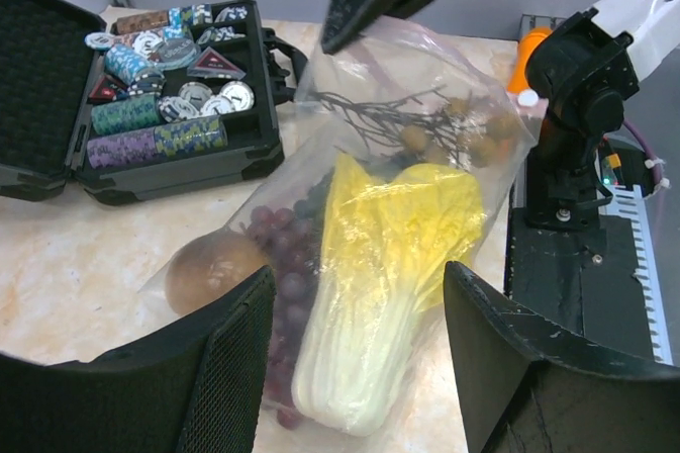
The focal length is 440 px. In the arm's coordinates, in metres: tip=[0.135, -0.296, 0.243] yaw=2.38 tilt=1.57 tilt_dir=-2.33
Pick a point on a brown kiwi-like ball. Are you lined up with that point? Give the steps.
Brown kiwi-like ball: at (221, 257)
Spot straight below the gripper: (380, 409)
Error right in the picture ~ -0.112 m
Error up in the picture ~ 0.102 m
Picture right, in the arm's axes = (cos(yaw), sin(yaw)) = (cos(2.38), sin(2.38)) = (-0.724, 0.690)
Picture up, in the arm's axes = (-sin(yaw), cos(yaw)) = (-0.690, -0.724)
Move = error right * picture right + error up * picture up = -0.112 * (-0.724, 0.690) + 0.102 * (-0.690, -0.724) = (0.011, -0.151) m
New position = tip + move = (0.135, -0.296) + (0.011, -0.151) = (0.146, -0.447) m
Length of the move = sqrt(0.011**2 + (-0.151)**2) = 0.151 m
Lined up (within 0.02 m)? 0.151 >= 0.02, so no
